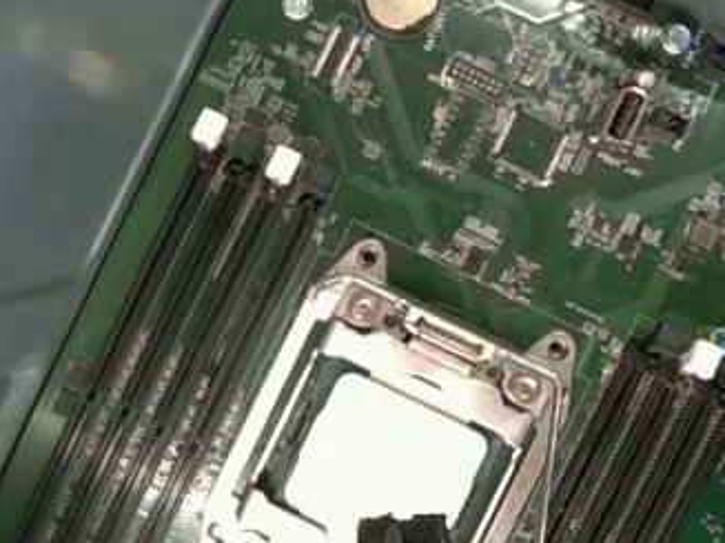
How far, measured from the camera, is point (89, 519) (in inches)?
9.42

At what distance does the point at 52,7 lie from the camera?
13.8 centimetres

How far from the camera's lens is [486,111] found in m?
0.232

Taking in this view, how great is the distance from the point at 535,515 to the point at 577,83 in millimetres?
114

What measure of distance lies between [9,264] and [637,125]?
0.520ft

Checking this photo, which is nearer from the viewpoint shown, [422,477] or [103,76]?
[103,76]

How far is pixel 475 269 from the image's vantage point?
0.234m

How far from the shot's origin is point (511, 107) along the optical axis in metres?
0.232

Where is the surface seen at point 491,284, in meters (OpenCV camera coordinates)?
(0.034, 0.003, 0.235)

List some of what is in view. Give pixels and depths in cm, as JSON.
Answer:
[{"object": "processor socket", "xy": [386, 417], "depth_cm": 22.9}]

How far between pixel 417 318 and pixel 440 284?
0.038ft

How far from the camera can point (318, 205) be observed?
22.5 centimetres

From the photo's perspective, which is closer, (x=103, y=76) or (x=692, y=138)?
(x=103, y=76)

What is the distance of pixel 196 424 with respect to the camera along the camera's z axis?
0.236 metres

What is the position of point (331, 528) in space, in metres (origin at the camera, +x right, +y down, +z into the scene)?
(-0.008, 0.066, 0.233)

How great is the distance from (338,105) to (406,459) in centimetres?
9.4

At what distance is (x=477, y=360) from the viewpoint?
23.1 centimetres
